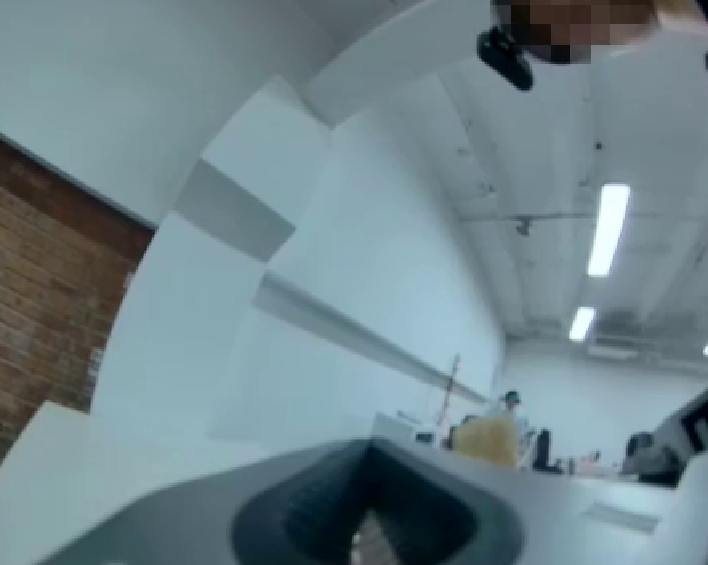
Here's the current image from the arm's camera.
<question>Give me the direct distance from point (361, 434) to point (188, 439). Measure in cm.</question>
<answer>The direct distance between point (361, 434) and point (188, 439) works out to 122.0 cm.</answer>
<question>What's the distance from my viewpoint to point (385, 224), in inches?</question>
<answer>The camera sees point (385, 224) at a depth of 59.9 in.</answer>
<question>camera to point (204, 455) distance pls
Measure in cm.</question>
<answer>Relative to the camera, point (204, 455) sits at a depth of 57.1 cm.</answer>
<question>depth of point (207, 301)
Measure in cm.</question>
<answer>Point (207, 301) lies at roughly 76.0 cm from the camera.</answer>
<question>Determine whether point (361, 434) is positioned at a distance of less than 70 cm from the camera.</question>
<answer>no</answer>
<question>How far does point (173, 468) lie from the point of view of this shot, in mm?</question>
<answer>In this image, the depth of point (173, 468) is roughly 438 mm.</answer>
